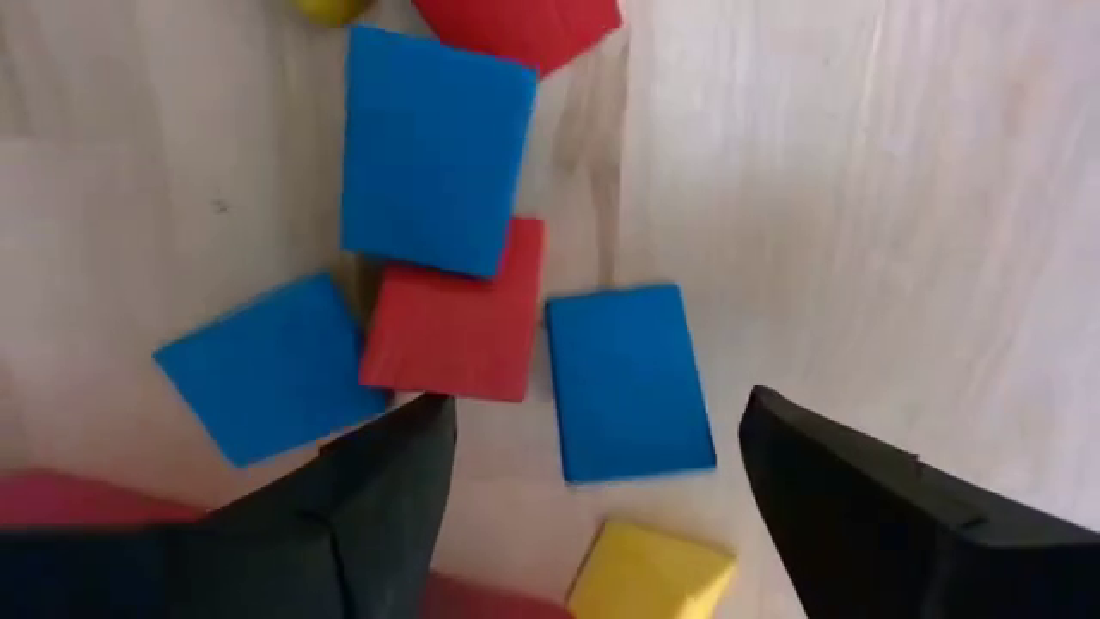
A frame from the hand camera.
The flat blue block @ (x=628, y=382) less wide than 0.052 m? Yes.
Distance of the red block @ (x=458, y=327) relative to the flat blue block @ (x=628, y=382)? 0.036 m.
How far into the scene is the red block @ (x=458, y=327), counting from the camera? 0.103 m.
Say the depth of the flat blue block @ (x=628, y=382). 0.112 m.
